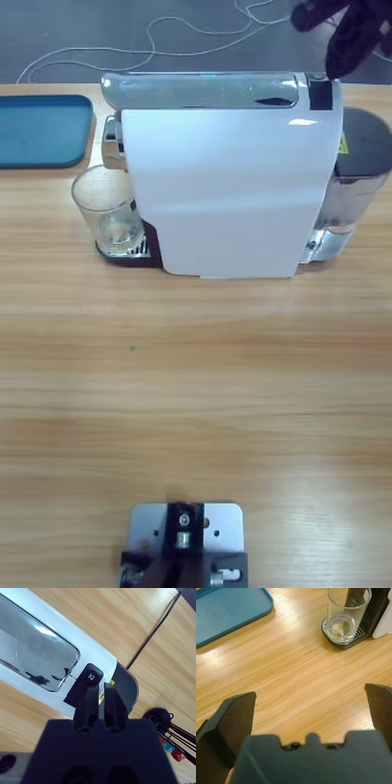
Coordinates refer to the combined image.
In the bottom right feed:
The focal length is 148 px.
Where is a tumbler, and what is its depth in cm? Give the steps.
Pixel: (347, 609)
Endpoints: (326, 607), (365, 609)
Size in pixels = √((365 − 326)² + (609 − 607)²) = 39 px
True size ≈ 6.6 cm
Depth = focal length × true size ÷ size in pixels = 148 × 6.6 ÷ 39 = 25.0 cm
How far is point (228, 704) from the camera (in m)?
0.088
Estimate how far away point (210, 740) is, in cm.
7.3
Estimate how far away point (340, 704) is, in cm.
29.9
